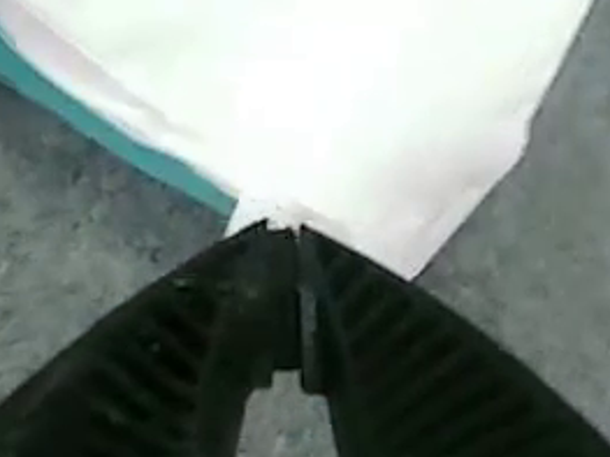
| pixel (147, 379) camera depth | 11 cm. |
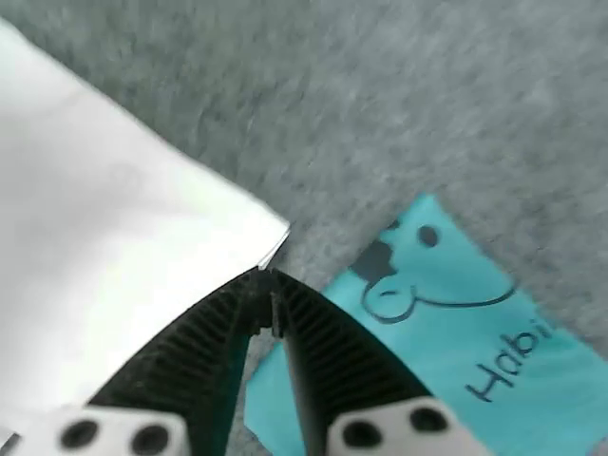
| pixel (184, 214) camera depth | 20 cm. |
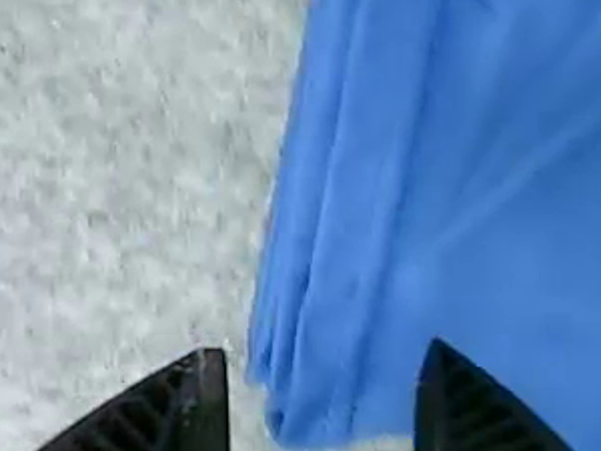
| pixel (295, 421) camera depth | 21 cm. |
